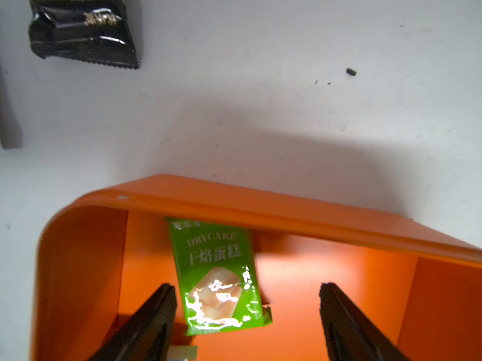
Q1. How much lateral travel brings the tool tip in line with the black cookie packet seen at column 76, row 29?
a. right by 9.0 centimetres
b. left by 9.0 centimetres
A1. b

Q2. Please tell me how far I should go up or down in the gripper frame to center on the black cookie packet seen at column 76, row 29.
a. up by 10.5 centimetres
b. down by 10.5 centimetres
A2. a

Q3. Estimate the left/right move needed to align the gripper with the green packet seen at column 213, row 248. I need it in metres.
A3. Left by 0.020 metres

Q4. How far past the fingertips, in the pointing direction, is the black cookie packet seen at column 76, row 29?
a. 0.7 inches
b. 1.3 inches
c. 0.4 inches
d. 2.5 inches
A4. d

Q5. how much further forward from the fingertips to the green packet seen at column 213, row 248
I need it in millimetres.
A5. 21 millimetres

